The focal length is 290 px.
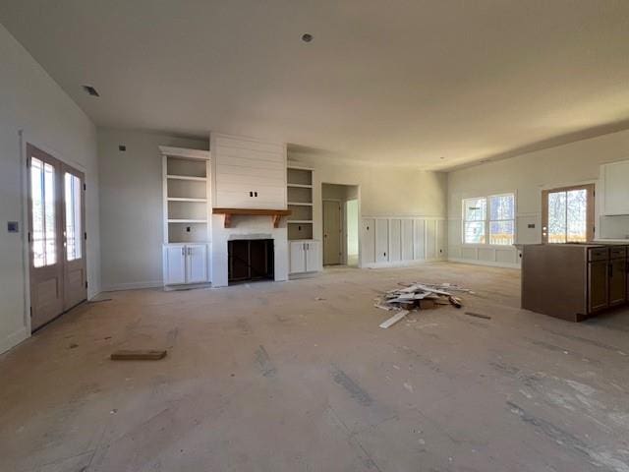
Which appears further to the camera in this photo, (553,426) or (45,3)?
(45,3)

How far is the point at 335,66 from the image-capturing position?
11.1 feet

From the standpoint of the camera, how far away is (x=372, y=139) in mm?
6172

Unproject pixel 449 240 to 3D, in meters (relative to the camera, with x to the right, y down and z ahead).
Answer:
(4.59, 0.15, 9.75)

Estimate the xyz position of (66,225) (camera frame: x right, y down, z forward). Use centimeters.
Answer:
(-348, -14, 403)

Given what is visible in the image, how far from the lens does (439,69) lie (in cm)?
345

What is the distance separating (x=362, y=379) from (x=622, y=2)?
12.4ft

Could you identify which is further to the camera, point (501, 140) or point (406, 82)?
point (501, 140)

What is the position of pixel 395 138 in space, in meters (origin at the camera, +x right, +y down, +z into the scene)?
(1.72, -2.08, 6.11)

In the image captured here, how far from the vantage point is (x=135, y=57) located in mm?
3197

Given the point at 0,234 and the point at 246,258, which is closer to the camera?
the point at 0,234

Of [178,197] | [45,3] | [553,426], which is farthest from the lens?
[178,197]

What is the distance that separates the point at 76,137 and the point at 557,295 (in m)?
7.06

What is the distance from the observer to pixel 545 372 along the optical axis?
2.23m

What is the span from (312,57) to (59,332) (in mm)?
4156

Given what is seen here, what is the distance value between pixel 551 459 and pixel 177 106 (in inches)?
215

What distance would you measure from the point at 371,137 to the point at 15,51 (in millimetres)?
5271

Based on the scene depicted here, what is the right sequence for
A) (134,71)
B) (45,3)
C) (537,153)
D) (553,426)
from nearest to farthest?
(553,426)
(45,3)
(134,71)
(537,153)

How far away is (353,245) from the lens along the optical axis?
30.6 feet

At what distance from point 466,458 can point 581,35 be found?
391 centimetres

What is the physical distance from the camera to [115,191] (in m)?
5.45

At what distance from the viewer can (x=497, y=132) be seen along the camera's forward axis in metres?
5.70

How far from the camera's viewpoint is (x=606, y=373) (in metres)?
2.20
